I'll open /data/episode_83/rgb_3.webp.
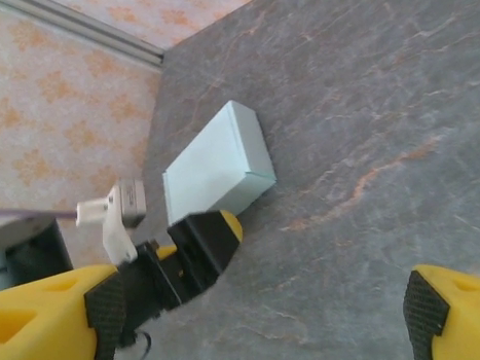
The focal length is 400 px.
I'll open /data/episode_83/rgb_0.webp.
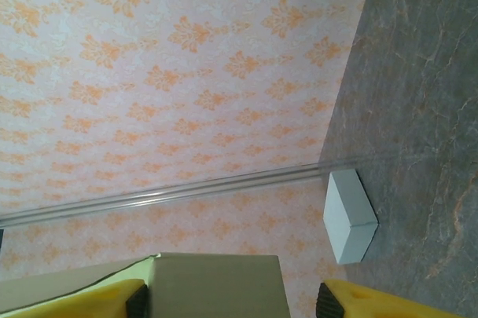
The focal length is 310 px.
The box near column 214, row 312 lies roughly 10mm from the fingertips.
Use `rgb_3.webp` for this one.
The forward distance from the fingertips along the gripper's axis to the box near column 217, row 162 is 327mm.
